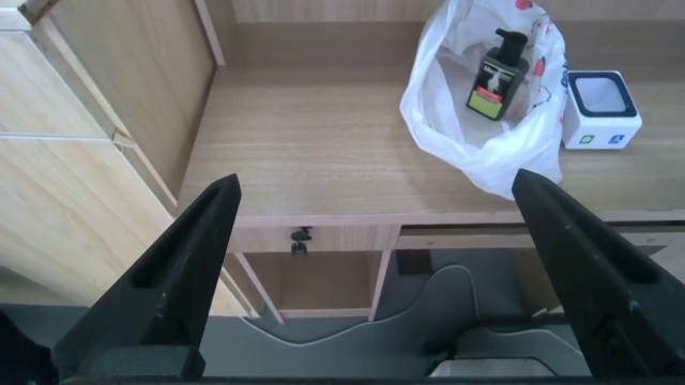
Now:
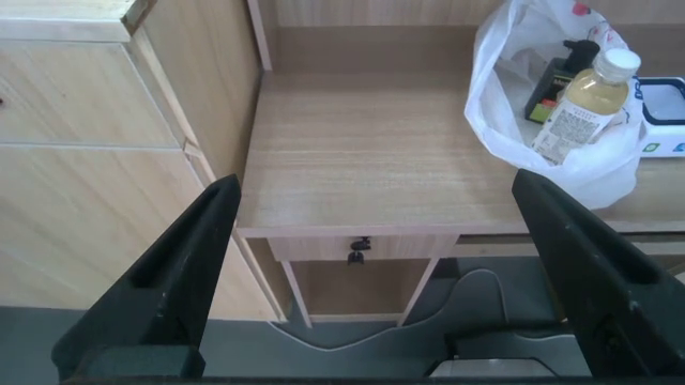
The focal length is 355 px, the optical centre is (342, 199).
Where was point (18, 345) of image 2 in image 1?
out of view
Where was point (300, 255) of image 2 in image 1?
[248, 246]
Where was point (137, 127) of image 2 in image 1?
[61, 117]
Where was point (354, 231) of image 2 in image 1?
[295, 222]
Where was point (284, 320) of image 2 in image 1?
[255, 315]
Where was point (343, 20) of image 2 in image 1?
[300, 16]
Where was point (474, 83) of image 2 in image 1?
[413, 77]
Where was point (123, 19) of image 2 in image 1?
[21, 8]
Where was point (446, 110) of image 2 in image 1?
[394, 103]
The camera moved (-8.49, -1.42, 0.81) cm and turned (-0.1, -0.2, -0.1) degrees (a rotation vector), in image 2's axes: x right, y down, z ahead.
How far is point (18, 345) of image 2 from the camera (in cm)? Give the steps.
Match in image 1: out of view, so can't triangulate
Depth ≈ 108.8 cm
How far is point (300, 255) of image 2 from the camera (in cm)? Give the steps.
Match in image 1: (248, 246)
Lens distortion: small
With the camera's turn undone = (248, 246) rotated by (0.1, 0.2, 0.1) degrees = (249, 245)
Parallax in x = 249 - 300 = -51 px
Pixels from centre = 249 - 342 = -93 px
Depth = (focal length · move right - pixels from centre · move ahead) / parallax = (355 · (-8.49) - (-93) · 0.81) / (-51) = (-3013.95 - (-75.33)) / (-51) = -2938.62 / (-51) = 57.6 cm
